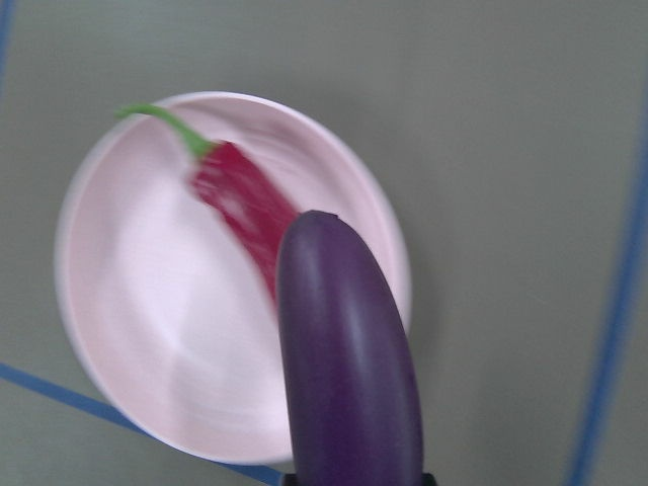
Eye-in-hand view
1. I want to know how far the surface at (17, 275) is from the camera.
The distance between the lens and the surface at (17, 275) is 32.1 centimetres.
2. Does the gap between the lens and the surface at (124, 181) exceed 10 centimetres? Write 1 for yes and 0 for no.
1
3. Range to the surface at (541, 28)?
The surface at (541, 28) sits 24.8 centimetres from the camera.
